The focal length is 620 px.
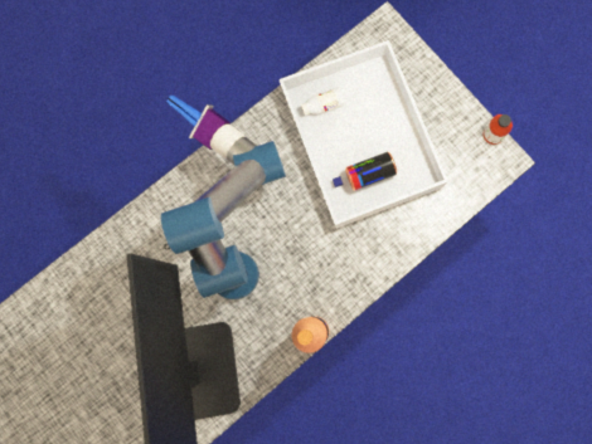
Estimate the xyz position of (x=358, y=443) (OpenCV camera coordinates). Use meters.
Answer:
(0.235, 0.823, 2.345)

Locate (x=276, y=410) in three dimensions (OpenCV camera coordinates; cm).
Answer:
(-6.9, 70.5, 238.9)

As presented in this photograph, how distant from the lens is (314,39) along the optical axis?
257.8cm

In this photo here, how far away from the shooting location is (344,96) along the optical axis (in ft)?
5.37

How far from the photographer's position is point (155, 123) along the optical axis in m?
2.59

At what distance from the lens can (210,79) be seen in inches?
102.07

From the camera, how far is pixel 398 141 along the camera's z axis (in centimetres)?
160.7

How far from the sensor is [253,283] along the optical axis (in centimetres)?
155.9

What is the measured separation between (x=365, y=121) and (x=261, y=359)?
0.66 meters

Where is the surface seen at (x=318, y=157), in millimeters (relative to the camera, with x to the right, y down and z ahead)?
(58, -169, 1620)

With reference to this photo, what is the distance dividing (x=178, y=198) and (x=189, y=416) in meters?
0.55

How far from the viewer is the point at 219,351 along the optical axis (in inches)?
61.77

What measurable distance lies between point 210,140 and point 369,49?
0.47 m

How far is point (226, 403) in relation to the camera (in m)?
1.55

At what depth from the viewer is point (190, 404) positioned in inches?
56.00

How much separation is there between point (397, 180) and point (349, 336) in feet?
3.20

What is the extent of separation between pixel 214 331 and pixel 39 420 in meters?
0.46
